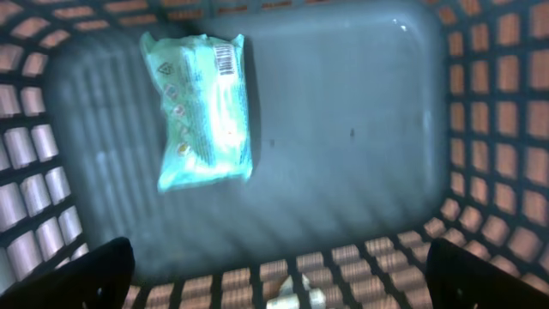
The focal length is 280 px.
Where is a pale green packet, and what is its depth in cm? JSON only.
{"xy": [195, 63], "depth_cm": 22.3}
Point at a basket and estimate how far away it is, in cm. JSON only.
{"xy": [486, 213], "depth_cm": 24.8}
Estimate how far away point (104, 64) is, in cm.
23.6
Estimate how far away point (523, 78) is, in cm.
20.4
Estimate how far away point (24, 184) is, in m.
0.19
